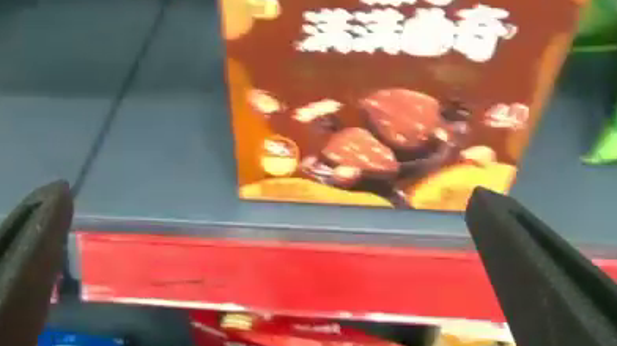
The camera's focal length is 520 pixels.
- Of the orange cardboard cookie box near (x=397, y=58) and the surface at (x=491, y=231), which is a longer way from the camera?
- the orange cardboard cookie box near (x=397, y=58)
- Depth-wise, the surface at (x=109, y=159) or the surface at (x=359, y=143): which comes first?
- the surface at (x=359, y=143)
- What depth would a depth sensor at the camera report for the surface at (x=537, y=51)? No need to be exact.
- roughly 233 mm
